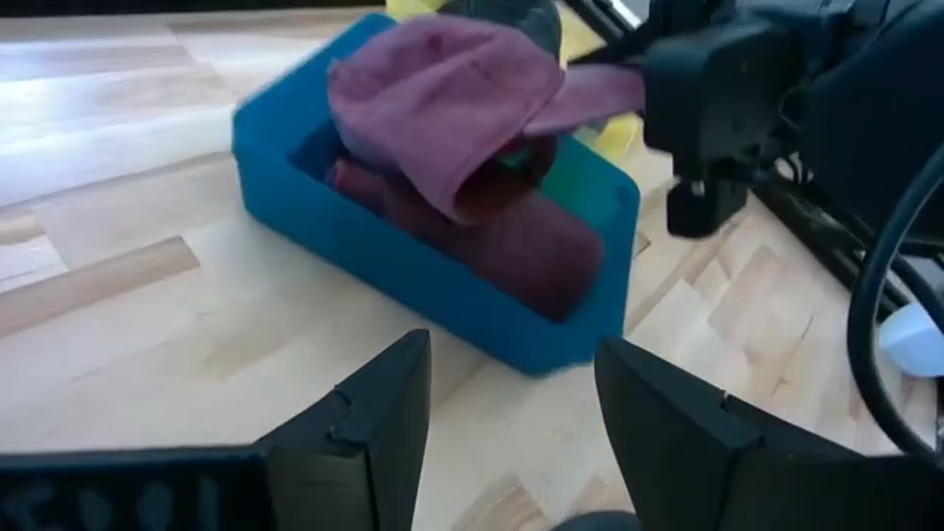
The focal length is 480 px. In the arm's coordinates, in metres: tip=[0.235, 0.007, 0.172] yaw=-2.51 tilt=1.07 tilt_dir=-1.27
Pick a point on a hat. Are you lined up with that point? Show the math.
Hat: pixel (450, 95)
Spot straight below the gripper: (314, 491)
Gap right in the image ~ -0.003 m
Gap up in the image ~ 0.146 m
Image right, in the arm's axes = (cos(yaw), sin(yaw)) = (cos(-2.51), sin(-2.51)) = (-0.807, -0.590)
Image up, in the arm's axes = (-sin(yaw), cos(yaw)) = (0.590, -0.807)
Move = gap right * image right + gap up * image up = -0.003 * (-0.807, -0.590) + 0.146 * (0.590, -0.807) = (0.089, -0.116) m
Goal = tip + move = (0.235, 0.007) + (0.089, -0.116) = (0.324, -0.109) m
Length of the move = sqrt(0.089**2 + (-0.116)**2) = 0.146 m
Lined up (within 0.02 m)? 0.146 >= 0.02, so no
